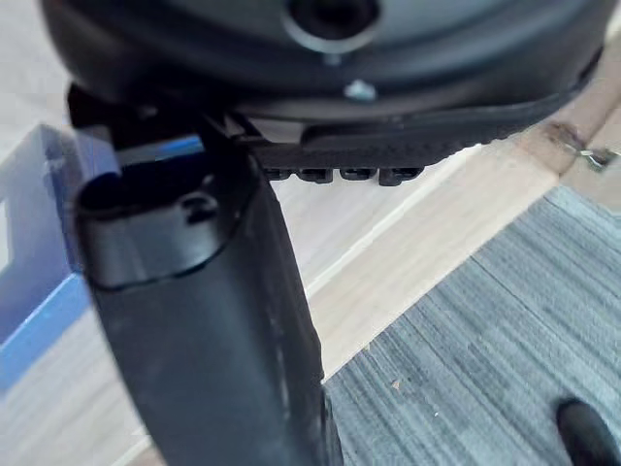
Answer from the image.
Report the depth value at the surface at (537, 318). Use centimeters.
About 56.0cm.
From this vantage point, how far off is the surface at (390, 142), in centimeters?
About 6.5cm.
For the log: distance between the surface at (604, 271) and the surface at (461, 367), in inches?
About 12.9in.
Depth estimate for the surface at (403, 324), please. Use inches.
About 24.6in.
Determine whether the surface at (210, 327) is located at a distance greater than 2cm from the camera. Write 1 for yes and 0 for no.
1
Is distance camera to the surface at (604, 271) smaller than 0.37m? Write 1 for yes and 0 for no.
0
